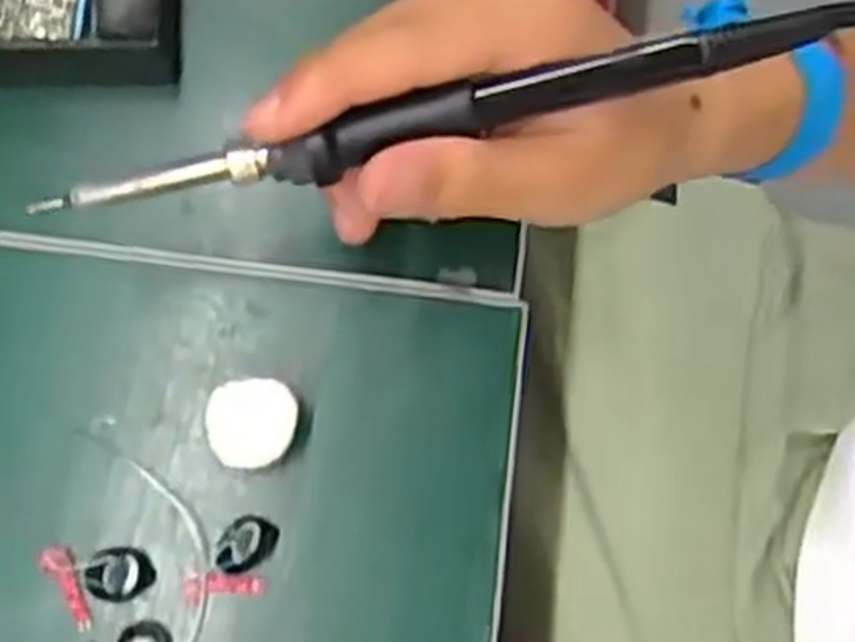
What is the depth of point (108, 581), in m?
0.366
